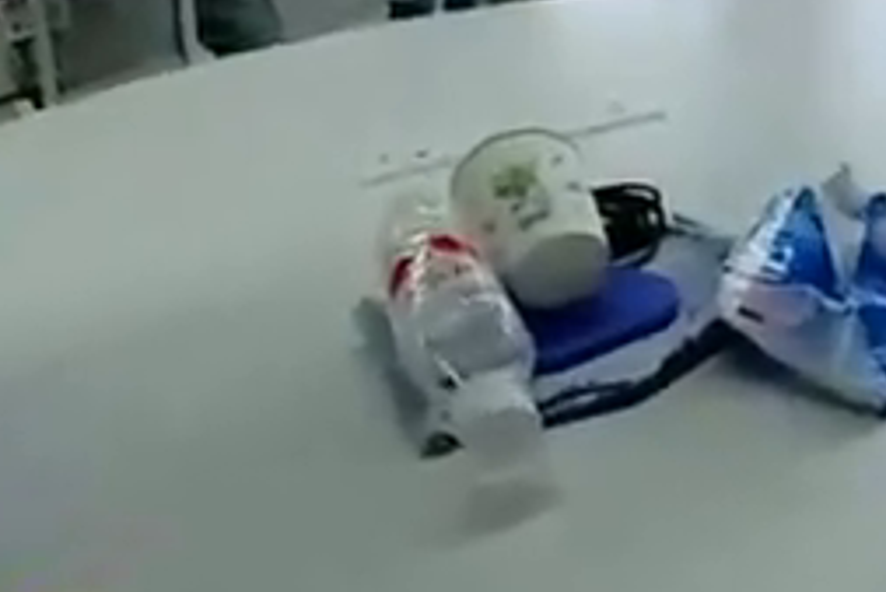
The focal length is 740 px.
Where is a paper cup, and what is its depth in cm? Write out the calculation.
Position in the image: (527, 204)
Edges: (499, 134), (560, 302)
Size in pixels = sqrt((560 - 499)**2 + (302 - 134)**2) = 179 px
Real size ~ 9.6 cm
Distance from the camera = focal length * real size / size in pixels = 740 * 9.6 / 179 = 39.7 cm
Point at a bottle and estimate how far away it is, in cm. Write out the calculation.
Position in the image: (457, 327)
Edges: (405, 359), (514, 304)
Size in pixels = sqrt((514 - 405)**2 + (359 - 304)**2) = 122 px
Real size ~ 5.3 cm
Distance from the camera = focal length * real size / size in pixels = 740 * 5.3 / 122 = 32.1 cm
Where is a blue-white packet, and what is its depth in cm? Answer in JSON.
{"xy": [821, 292], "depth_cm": 33.0}
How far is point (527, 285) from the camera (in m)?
0.364
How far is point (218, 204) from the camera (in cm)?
55.7
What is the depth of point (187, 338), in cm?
40.2
